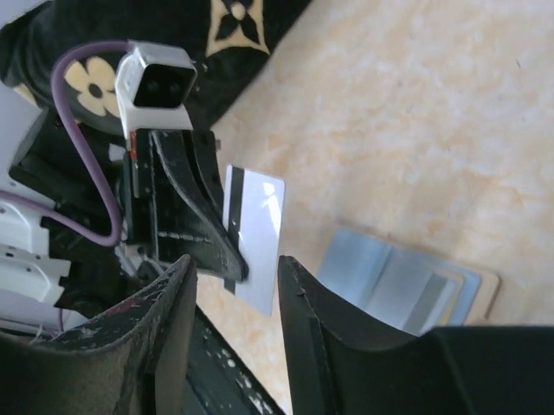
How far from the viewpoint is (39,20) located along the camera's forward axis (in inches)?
20.91

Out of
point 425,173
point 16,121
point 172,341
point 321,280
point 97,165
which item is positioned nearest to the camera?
point 172,341

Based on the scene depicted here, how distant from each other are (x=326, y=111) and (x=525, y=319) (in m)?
0.30

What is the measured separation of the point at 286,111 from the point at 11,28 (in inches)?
17.53

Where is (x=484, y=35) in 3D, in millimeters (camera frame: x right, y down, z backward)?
(189, -157, -355)

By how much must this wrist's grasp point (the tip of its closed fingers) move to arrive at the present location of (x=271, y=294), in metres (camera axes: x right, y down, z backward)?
(0.012, 0.030, -0.072)

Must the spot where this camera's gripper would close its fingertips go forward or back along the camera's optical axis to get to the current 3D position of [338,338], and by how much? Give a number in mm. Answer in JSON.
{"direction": "back", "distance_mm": 80}

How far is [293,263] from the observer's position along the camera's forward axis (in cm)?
13.0

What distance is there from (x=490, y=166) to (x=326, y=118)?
0.20 metres

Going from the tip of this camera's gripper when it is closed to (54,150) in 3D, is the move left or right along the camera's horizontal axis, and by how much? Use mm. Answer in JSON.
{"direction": "left", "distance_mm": 162}

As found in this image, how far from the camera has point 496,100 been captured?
0.32m

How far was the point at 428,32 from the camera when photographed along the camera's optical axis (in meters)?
0.40

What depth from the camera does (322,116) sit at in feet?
1.53

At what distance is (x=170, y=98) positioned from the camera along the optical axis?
0.918 feet

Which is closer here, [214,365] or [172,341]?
[172,341]

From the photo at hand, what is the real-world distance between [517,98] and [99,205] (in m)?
0.36

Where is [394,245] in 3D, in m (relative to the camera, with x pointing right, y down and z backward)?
(0.101, 0.033, -0.332)

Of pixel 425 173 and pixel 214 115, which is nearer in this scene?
pixel 425 173

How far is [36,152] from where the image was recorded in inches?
10.94

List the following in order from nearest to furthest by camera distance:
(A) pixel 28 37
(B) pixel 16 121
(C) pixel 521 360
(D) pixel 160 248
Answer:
1. (C) pixel 521 360
2. (D) pixel 160 248
3. (A) pixel 28 37
4. (B) pixel 16 121

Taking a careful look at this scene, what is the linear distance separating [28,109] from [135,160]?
0.52 m

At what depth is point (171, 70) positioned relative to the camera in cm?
26.1

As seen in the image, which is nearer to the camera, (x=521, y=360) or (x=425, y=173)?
(x=521, y=360)

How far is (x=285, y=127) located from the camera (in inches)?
20.07

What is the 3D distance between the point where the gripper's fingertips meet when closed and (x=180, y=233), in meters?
0.13

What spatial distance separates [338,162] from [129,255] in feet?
0.80

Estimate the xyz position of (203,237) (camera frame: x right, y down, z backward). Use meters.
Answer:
(-0.050, 0.020, -0.251)
